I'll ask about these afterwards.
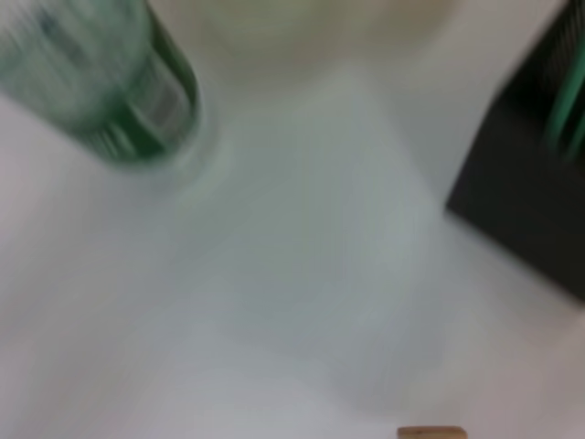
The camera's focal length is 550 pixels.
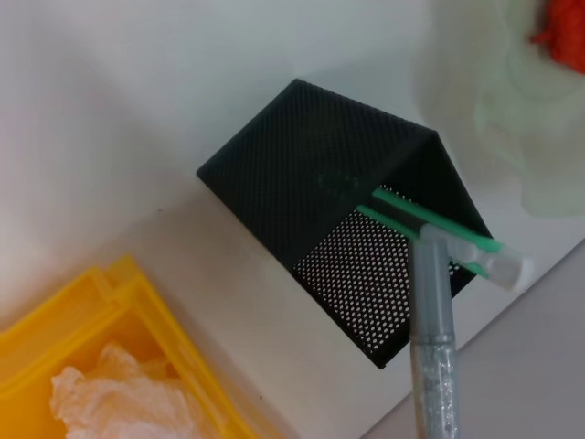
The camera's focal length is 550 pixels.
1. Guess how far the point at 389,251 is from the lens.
10.2 inches
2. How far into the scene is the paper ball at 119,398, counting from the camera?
10.2 inches
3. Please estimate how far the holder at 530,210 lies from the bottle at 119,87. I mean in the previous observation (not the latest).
5.6 inches
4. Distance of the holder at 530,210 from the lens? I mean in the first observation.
7.2 inches
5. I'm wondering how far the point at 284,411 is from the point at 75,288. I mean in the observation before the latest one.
4.4 inches
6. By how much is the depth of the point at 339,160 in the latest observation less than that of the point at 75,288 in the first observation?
2.0 inches
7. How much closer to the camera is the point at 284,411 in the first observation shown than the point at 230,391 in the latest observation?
3.8 inches
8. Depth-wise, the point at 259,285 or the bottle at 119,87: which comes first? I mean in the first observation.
The bottle at 119,87
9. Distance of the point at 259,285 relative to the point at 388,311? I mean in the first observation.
2.3 inches
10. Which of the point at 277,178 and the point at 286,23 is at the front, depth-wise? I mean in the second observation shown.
The point at 277,178
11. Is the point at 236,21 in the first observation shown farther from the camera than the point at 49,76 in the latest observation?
Yep
